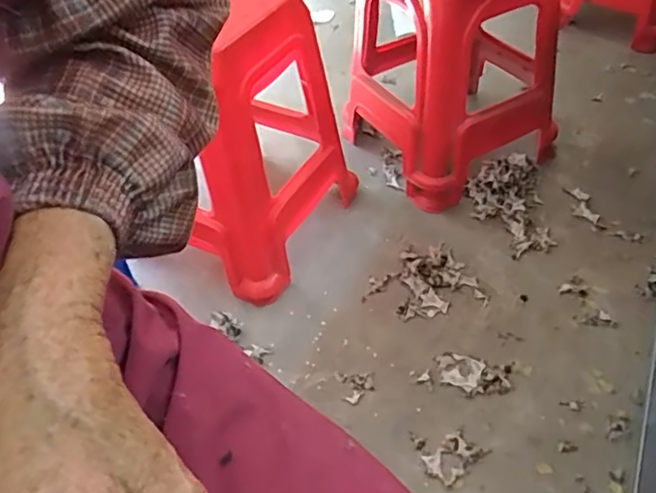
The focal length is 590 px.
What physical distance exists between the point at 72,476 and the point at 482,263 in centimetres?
106.6

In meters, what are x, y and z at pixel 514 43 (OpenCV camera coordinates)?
(0.443, -0.483, 1.362)

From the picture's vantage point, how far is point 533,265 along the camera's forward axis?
117.0cm

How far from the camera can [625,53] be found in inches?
66.77

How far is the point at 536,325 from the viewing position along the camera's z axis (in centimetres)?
108.0

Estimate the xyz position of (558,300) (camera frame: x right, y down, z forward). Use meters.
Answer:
(0.439, 0.102, 1.110)

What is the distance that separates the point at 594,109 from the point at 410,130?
615mm

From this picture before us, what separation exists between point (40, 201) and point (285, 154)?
118.0cm

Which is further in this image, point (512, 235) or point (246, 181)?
point (512, 235)

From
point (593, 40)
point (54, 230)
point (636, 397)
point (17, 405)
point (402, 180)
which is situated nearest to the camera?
point (17, 405)

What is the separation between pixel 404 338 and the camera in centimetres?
107.7

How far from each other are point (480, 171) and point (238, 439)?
3.695 ft

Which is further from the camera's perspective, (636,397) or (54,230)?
(636,397)

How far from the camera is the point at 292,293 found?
3.822 ft

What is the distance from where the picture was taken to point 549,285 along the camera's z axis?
113.2cm

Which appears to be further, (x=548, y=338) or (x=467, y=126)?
(x=467, y=126)

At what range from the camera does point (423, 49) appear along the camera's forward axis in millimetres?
1189

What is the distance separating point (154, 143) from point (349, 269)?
0.95 m

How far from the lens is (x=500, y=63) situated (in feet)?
4.85

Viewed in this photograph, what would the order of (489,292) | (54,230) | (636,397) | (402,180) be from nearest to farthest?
(54,230) < (636,397) < (489,292) < (402,180)

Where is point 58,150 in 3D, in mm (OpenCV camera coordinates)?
(-106, -38, 235)

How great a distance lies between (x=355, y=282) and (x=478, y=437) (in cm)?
37.3

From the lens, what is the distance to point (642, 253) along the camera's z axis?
1169 millimetres
